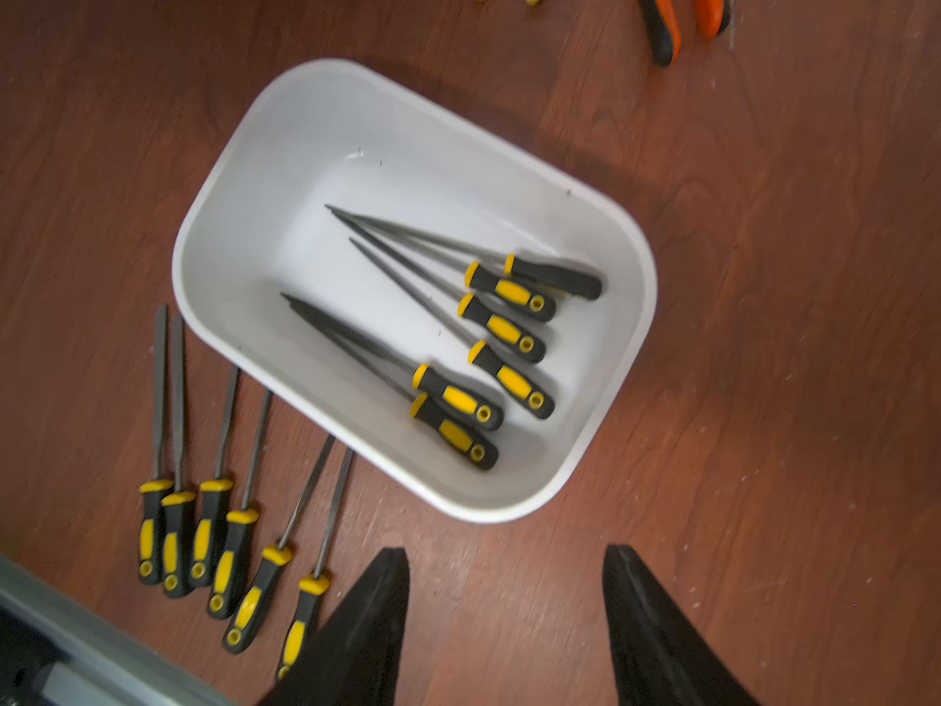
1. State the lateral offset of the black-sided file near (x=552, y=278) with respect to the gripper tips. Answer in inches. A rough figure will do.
right by 1 inch
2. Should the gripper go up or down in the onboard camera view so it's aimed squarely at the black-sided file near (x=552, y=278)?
up
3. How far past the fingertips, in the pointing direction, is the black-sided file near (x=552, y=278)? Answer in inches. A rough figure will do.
7 inches
